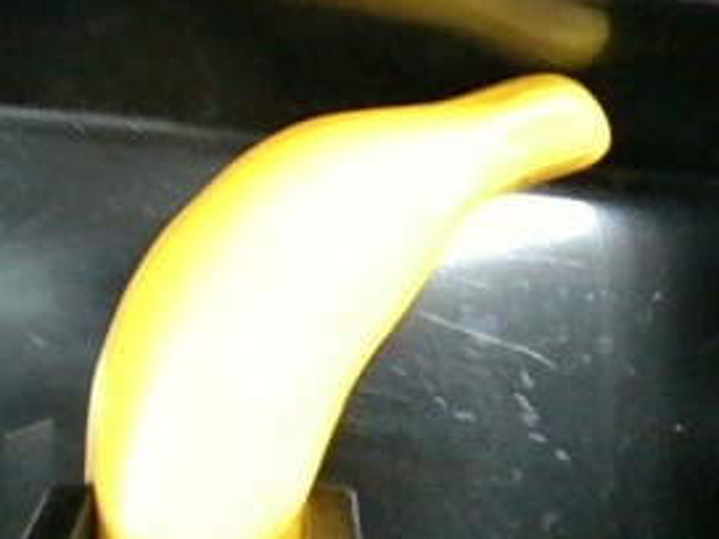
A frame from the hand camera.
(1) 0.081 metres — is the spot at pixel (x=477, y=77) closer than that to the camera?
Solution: no
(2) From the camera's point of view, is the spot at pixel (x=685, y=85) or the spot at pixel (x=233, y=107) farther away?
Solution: spot at pixel (x=233, y=107)
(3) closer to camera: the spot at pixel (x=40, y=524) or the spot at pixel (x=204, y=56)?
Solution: spot at pixel (x=40, y=524)
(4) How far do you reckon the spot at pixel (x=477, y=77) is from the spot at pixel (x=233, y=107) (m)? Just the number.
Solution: 0.054
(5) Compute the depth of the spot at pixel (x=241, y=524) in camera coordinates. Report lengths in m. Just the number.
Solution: 0.149
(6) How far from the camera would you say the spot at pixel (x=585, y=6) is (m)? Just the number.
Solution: 0.152
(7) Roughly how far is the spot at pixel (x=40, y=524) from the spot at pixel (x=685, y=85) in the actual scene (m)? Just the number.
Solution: 0.130
